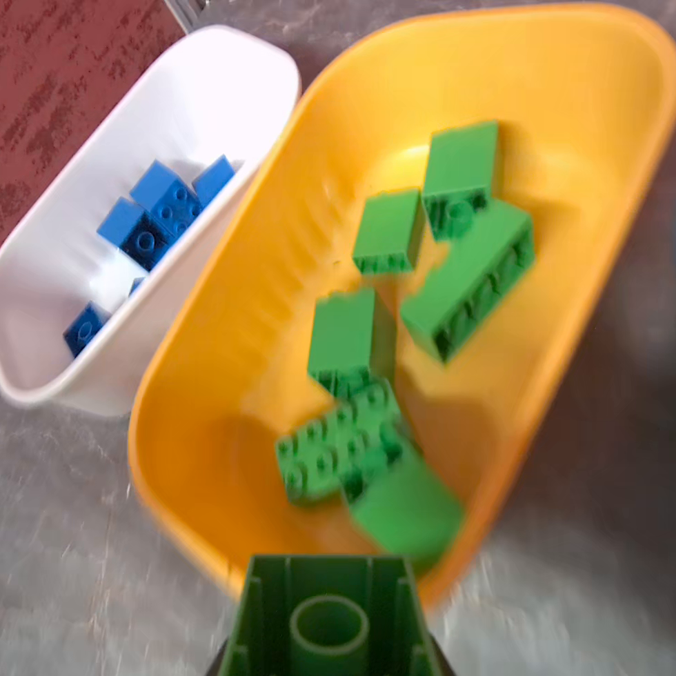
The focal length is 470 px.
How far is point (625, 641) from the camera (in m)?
0.162
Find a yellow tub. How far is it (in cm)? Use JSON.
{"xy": [572, 73], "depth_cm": 19.3}
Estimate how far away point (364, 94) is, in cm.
24.7
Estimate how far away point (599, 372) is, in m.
0.195
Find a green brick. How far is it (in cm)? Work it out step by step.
Position in the image: (462, 165)
Edges: (424, 180), (496, 180)
Size in pixels = 496 - 424 = 72 px
Real size ≈ 3.3 cm
Distance = focal length * real size / size in pixels = 470 * 3.3 / 72 = 21.5 cm
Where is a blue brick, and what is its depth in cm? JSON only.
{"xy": [163, 196], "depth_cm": 32.9}
